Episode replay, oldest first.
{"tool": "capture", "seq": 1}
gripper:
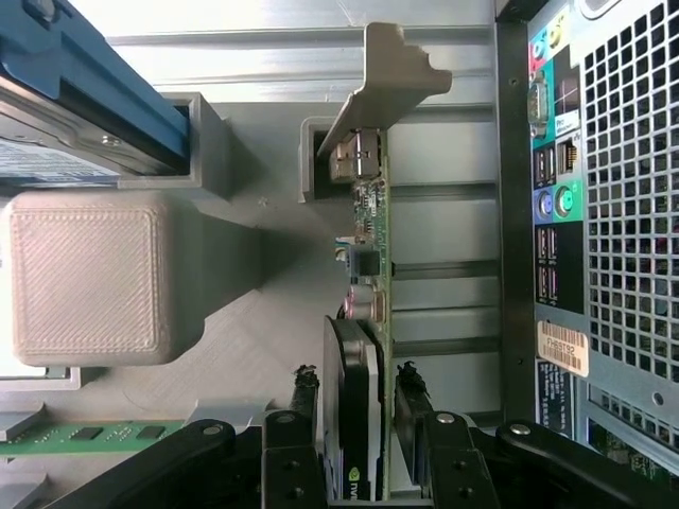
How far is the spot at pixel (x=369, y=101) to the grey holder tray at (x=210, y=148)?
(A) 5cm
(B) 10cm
B
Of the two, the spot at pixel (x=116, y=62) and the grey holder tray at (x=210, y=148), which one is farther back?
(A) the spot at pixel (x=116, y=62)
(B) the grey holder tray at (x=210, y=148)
B
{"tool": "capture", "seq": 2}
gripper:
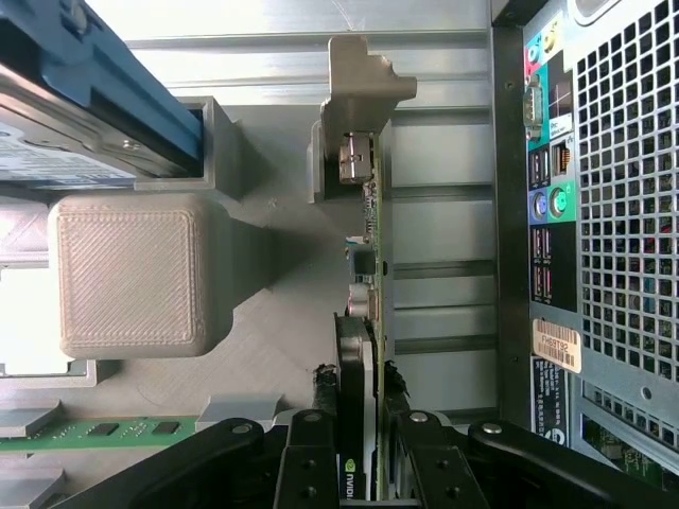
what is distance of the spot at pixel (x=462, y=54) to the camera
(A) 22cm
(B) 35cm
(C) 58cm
A
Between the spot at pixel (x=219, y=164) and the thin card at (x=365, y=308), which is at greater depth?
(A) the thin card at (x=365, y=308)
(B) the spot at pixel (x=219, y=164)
B
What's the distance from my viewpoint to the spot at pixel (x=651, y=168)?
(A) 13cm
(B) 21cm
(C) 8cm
A
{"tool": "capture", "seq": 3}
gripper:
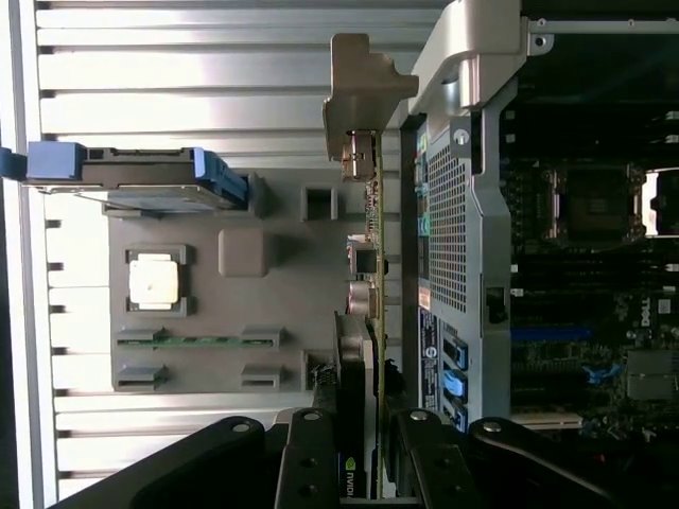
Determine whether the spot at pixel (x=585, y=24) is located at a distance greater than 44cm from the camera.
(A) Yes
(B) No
B
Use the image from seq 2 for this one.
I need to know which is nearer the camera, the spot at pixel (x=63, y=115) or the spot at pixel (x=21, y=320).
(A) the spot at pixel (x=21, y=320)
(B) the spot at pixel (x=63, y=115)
B
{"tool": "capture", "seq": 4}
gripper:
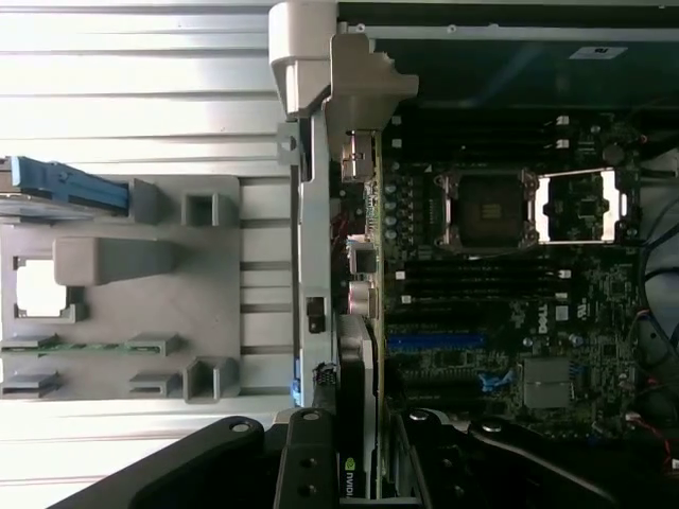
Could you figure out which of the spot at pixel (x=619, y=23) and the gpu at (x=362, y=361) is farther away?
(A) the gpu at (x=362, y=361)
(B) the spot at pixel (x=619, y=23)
B
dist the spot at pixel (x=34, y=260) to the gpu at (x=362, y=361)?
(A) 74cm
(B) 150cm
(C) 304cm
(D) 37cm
D
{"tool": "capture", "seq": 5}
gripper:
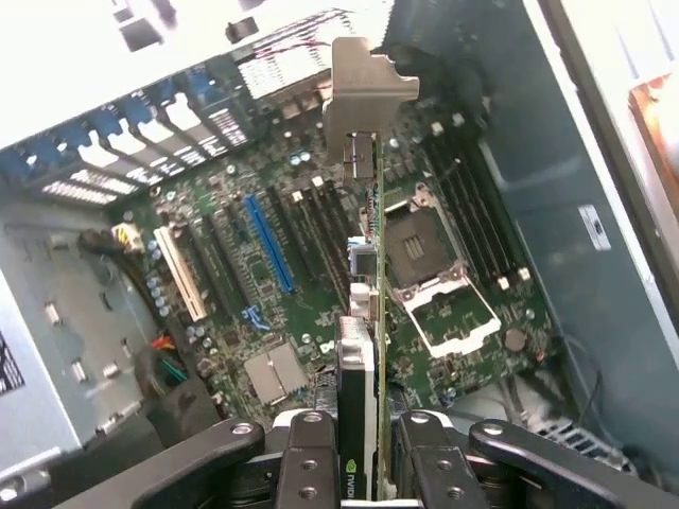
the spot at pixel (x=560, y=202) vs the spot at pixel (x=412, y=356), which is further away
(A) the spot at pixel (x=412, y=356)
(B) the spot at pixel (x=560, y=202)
A
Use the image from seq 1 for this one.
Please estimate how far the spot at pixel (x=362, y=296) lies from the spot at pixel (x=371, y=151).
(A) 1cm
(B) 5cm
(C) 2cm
B
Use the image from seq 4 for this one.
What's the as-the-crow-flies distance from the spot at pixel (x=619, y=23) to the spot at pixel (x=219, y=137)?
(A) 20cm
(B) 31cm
B
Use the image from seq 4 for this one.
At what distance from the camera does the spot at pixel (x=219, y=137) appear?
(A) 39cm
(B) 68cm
A
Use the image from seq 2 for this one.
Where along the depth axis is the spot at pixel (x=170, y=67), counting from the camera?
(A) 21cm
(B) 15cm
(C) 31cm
A
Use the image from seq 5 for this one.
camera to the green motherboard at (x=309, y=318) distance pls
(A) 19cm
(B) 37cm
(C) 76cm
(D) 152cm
B
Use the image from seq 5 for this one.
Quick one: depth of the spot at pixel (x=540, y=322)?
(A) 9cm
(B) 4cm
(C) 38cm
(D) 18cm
C
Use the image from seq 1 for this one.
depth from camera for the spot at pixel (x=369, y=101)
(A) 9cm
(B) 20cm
A
